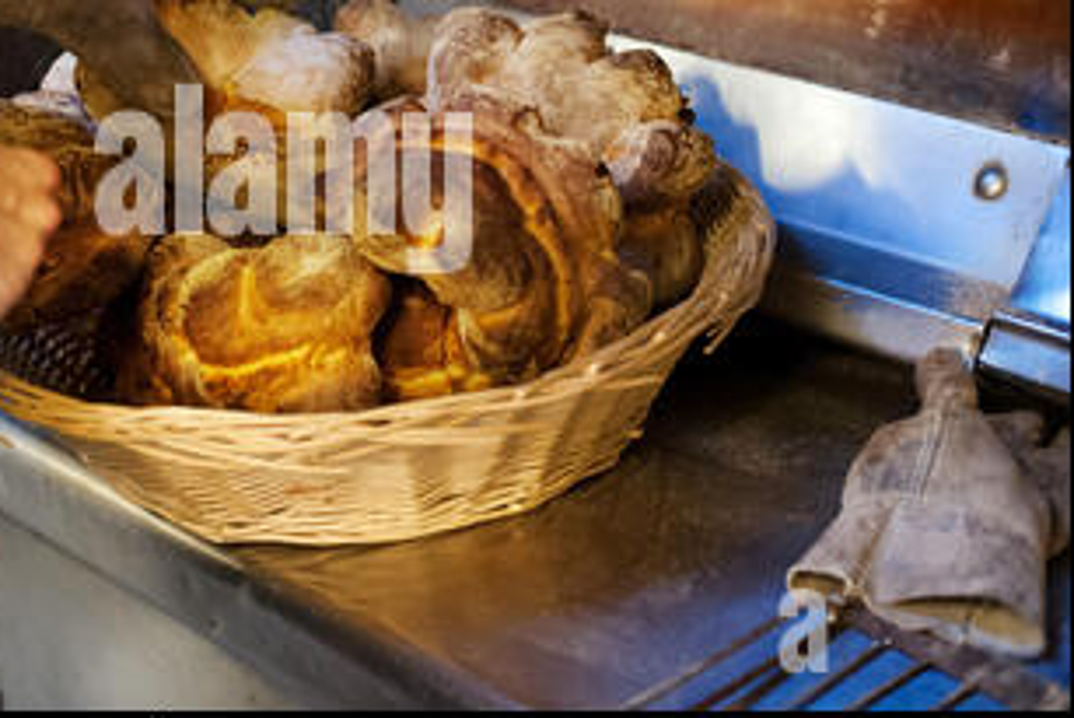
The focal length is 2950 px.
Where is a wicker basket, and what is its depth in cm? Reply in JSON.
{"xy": [372, 443], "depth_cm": 177.1}
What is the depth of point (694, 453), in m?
1.96
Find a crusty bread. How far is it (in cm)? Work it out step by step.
Pixel: (596, 120)
Edge pixels: (463, 8), (701, 257)
Span in the image = sqrt((701 - 463)^2 + (257 - 8)^2) = 344 px
Real span ≈ 22.8 cm
Depth = focal length * real span / span in the image = 2950 * 22.8 / 344 = 195.5 cm
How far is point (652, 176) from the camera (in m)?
1.90
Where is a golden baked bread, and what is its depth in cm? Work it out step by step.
Pixel: (509, 246)
Edge pixels: (404, 99), (557, 359)
Span in the image = sqrt((557 - 404)^2 + (359 - 99)^2) = 302 px
Real span ≈ 18.5 cm
Depth = focal length * real span / span in the image = 2950 * 18.5 / 302 = 180.7 cm
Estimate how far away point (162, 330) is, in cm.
188.1
